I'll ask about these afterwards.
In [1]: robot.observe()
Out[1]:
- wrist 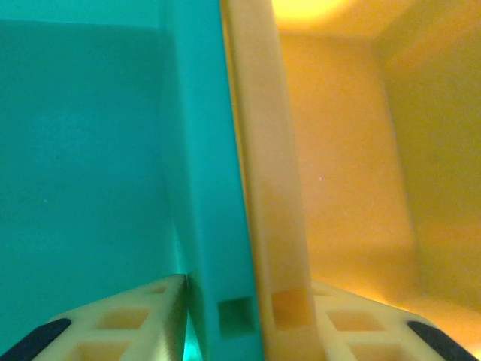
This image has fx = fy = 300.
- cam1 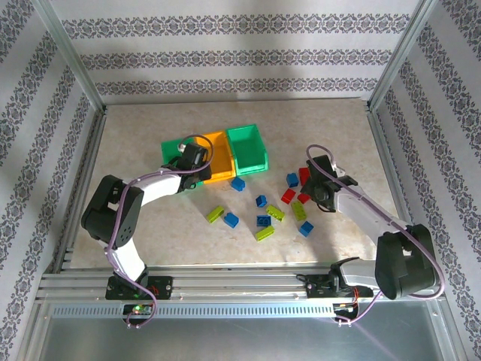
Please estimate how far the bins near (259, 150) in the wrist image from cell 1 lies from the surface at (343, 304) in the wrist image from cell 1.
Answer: 45 mm.
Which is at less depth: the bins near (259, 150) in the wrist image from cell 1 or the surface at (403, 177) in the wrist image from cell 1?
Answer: The bins near (259, 150) in the wrist image from cell 1.
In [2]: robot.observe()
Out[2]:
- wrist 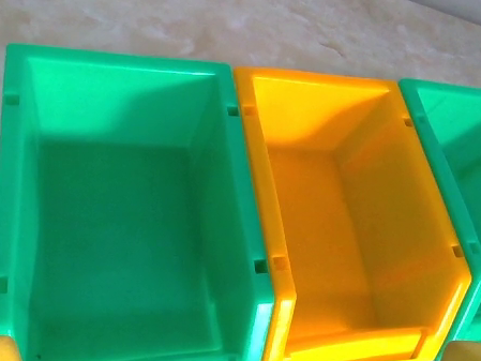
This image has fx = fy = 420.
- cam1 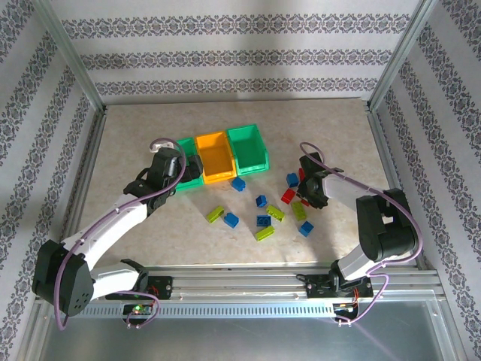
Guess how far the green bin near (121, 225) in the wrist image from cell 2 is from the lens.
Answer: 265 mm.
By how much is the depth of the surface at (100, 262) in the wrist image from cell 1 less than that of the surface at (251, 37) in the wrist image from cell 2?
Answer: 269 mm.
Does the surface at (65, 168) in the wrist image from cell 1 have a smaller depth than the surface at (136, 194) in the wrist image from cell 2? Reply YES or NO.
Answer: YES.
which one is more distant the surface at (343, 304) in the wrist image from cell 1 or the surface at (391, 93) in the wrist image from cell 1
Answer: The surface at (391, 93) in the wrist image from cell 1.
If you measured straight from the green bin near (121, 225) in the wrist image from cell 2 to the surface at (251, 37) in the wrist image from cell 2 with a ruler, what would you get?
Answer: 214 mm.
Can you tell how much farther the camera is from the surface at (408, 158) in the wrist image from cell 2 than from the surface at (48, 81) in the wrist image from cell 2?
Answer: 51 mm.
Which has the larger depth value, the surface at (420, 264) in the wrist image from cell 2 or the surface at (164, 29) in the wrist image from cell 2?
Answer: The surface at (164, 29) in the wrist image from cell 2.
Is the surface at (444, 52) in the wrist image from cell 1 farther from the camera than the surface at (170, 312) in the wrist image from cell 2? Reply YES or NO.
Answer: NO.
